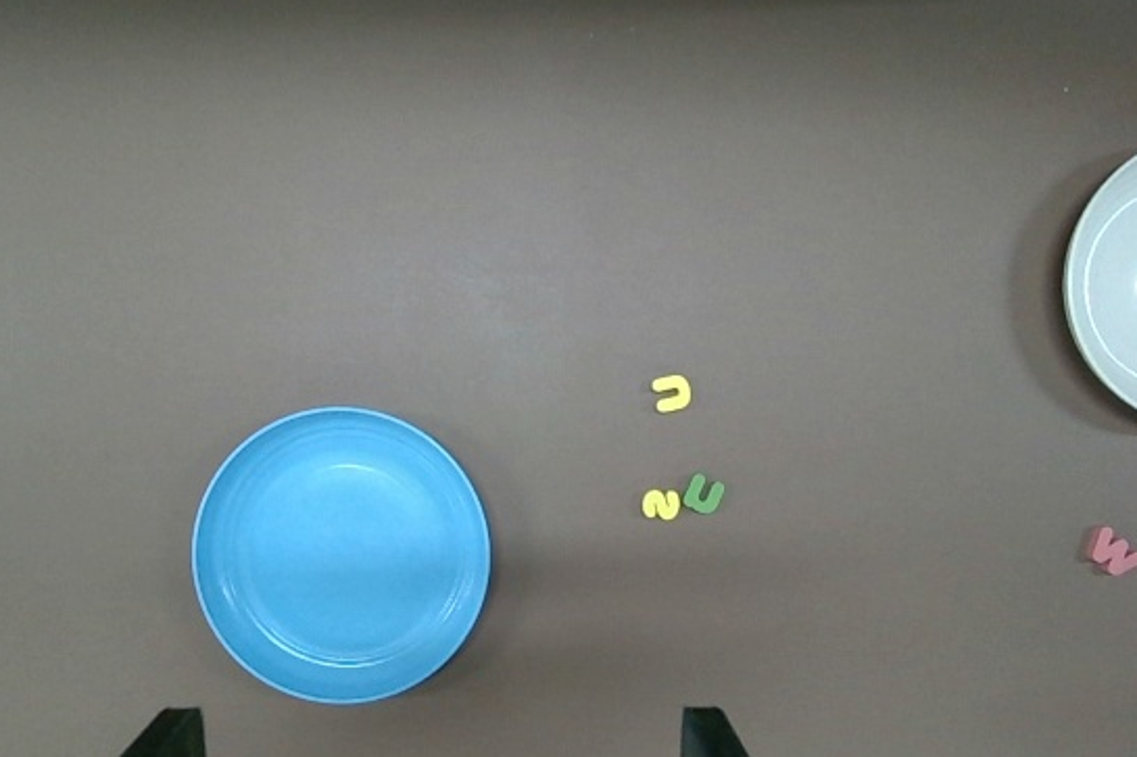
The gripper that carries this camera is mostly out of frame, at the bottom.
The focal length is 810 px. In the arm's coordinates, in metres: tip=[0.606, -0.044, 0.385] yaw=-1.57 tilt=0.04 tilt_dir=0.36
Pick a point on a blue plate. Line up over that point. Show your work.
Blue plate: at (345, 557)
Going straight down, the gripper lands at: (492, 483)
Gap right in the picture ≈ -0.102 m
Gap up in the picture ≈ -0.048 m
Picture right, in the arm's axes = (cos(yaw), sin(yaw)) = (cos(-1.57), sin(-1.57)) = (0.001, -1.000)
Picture up, in the arm's axes = (-sin(yaw), cos(yaw)) = (1.000, 0.001)
Move = gap right × picture right + gap up × picture up = -0.102 × (0.001, -1.000) + (-0.048) × (1.000, 0.001) = (-0.048, 0.102) m
Target = tip + move = (0.606, -0.044) + (-0.048, 0.102) = (0.558, 0.058) m
Length of the move = √((-0.048)² + 0.102²) = 0.113 m
Lined up to begin with (within 0.02 m)? 0.113 ≥ 0.02, so no
